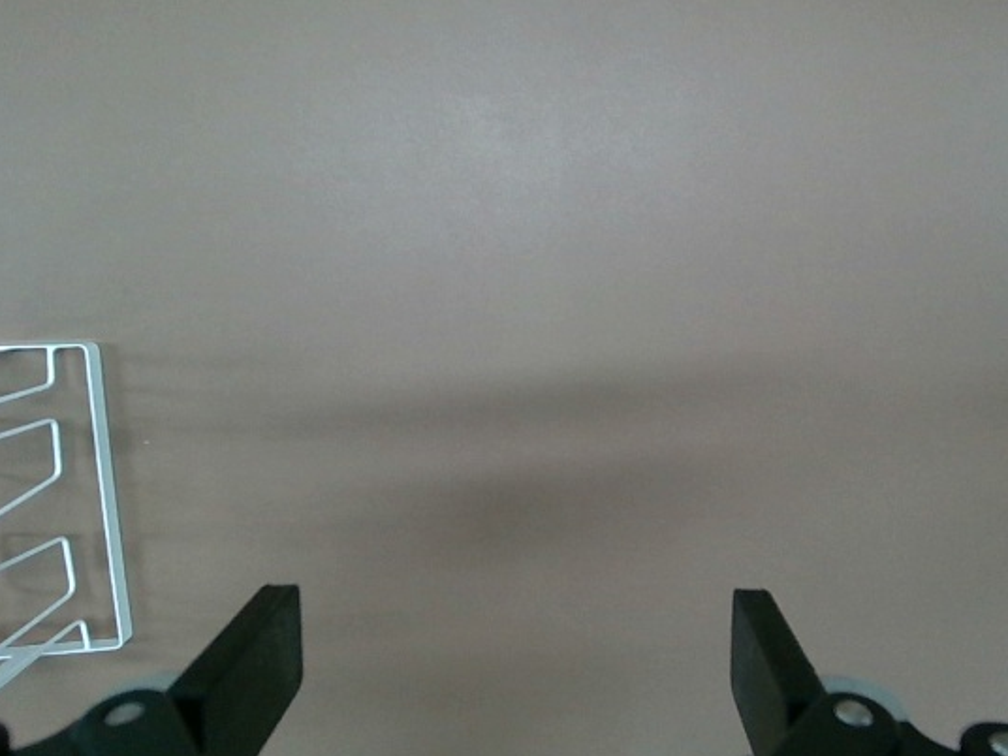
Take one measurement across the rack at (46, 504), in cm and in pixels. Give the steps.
Actual size ≈ 23.1 cm
Edges: (46, 343), (46, 657)
Size in the image = 657 - 343 = 314 px
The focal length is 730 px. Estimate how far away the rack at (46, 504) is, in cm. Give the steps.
Depth = focal length · actual size / size in the image = 730 · 23.1 / 314 = 53.7 cm
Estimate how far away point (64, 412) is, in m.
0.521
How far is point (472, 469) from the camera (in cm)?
54.1
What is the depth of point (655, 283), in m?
0.531
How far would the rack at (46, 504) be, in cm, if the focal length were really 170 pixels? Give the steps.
Depth = focal length · actual size / size in the image = 170 · 23.1 / 314 = 12.5 cm
